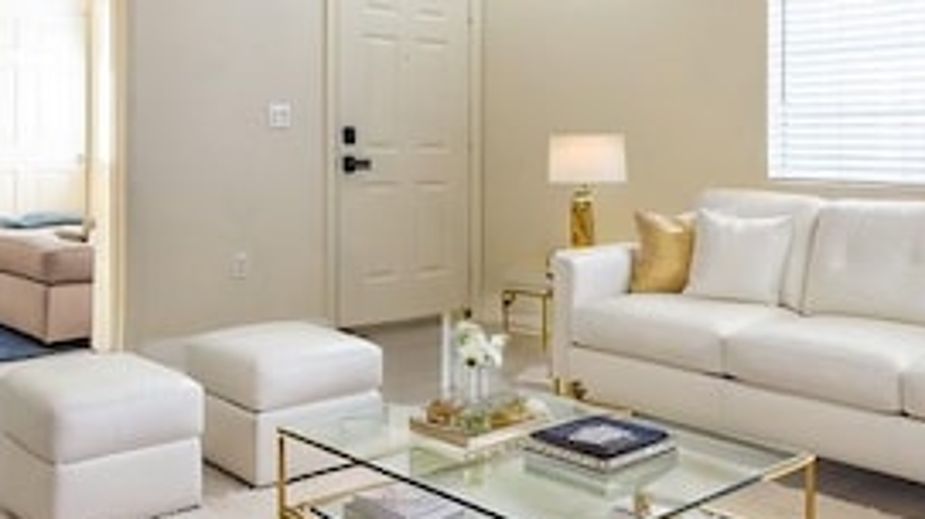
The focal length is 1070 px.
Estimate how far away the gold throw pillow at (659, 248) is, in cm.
432.0
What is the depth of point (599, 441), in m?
2.537
